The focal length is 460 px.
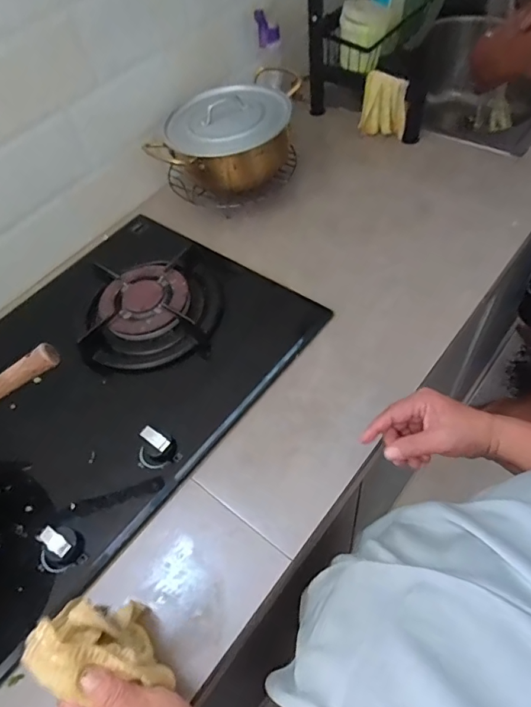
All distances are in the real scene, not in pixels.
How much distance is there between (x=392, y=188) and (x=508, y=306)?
0.487m

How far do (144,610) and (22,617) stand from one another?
0.615ft

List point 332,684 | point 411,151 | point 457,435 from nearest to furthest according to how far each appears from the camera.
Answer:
point 332,684
point 457,435
point 411,151

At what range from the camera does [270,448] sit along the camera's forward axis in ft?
1.774

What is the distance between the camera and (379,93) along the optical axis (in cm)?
83.1

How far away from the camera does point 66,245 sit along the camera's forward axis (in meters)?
0.748

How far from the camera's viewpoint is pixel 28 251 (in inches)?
27.98

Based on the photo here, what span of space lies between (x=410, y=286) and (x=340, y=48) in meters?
0.485

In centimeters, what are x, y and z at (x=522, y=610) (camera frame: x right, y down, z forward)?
(11.8, 11.8, 20.6)

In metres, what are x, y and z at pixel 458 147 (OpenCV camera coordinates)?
(0.333, -0.355, 0.803)

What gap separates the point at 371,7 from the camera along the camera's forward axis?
825mm

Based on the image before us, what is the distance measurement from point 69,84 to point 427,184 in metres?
0.571

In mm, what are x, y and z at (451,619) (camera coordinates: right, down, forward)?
(98, 140, 234)

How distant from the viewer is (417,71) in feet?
3.770

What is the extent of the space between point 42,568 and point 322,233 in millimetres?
599

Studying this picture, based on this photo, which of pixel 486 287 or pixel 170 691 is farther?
pixel 486 287

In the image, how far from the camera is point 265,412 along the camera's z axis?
1.834ft

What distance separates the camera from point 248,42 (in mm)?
861

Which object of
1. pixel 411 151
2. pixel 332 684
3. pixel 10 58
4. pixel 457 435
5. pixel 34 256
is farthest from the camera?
pixel 411 151

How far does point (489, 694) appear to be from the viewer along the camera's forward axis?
0.620 feet

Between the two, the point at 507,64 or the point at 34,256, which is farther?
the point at 507,64

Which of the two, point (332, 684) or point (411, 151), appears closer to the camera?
point (332, 684)

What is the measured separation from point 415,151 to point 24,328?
0.704 m
